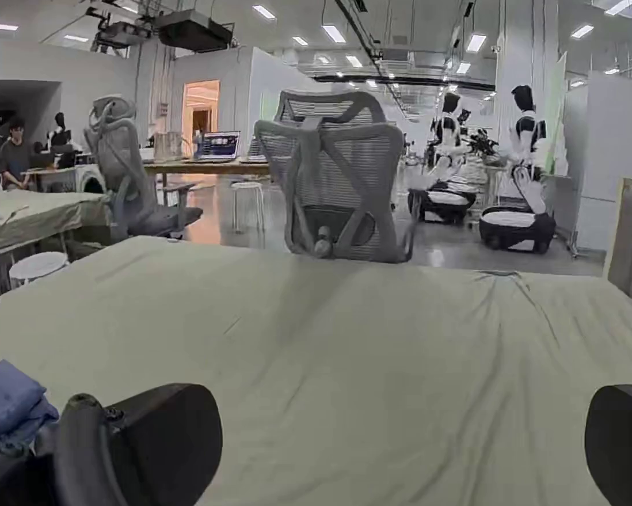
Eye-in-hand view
Depth order question: does the surface at x=555, y=445 come after the surface at x=328, y=25 going away from the camera? True or false?
Answer:
False
So which is further, the surface at x=423, y=309 or the surface at x=388, y=381?
Answer:
The surface at x=423, y=309
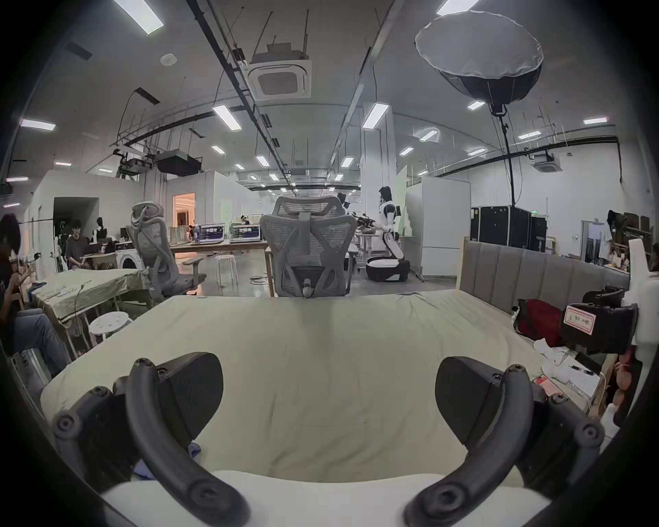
Depth order question: does the surface at x=334, y=274 come after the surface at x=324, y=160 going away from the camera? True or false?
Answer:
False
So which is further, the surface at x=353, y=196 or the surface at x=297, y=362?
Answer:
The surface at x=353, y=196
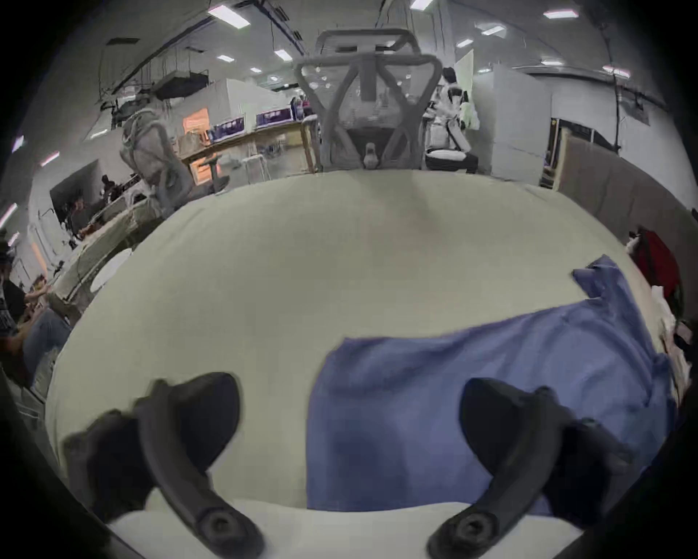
Depth order question: does the surface at x=181, y=275 come after the surface at x=517, y=361 going away from the camera? True or false?
Answer:
True
So which is further, the surface at x=249, y=367 or the surface at x=349, y=175?
Answer:
The surface at x=349, y=175
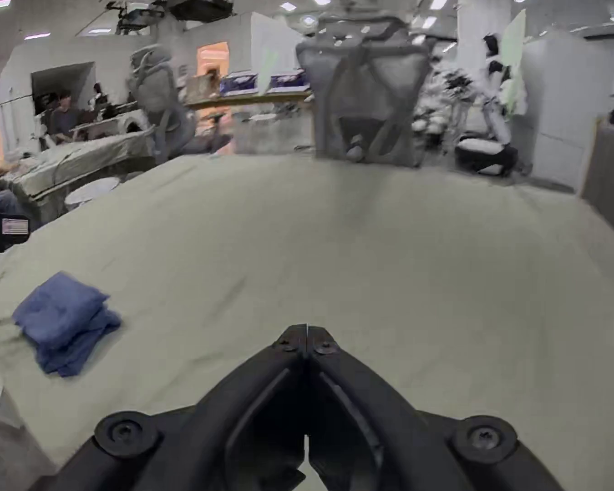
Depth order question: does the surface at x=178, y=187 come after the surface at x=408, y=419 going away from the camera? True or false?
Answer:
True
So which is further, the surface at x=305, y=234 or the surface at x=496, y=353?
Answer:
The surface at x=305, y=234
